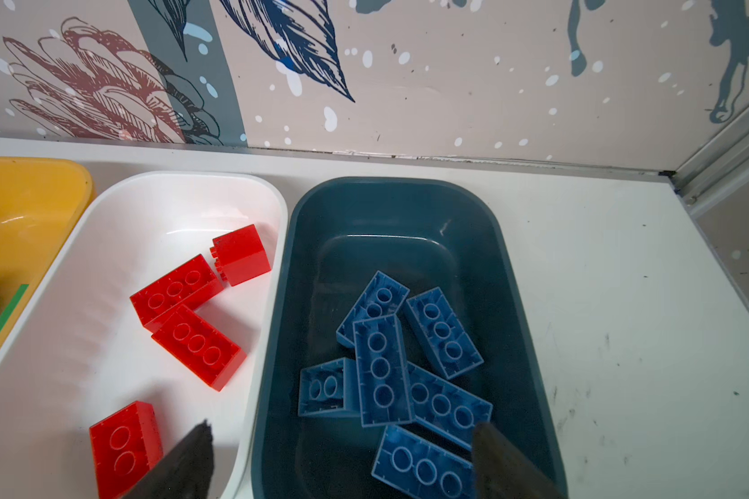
jaw alignment to the blue oblong lego at column 415, row 466 (mm; use signs: + is right and up) = (47, -108)
the dark teal tub at column 415, row 229 distance (gripper tips) (mm) = 227
the white tub at column 80, row 361 left/right from fingers (mm; positive means right) = -200
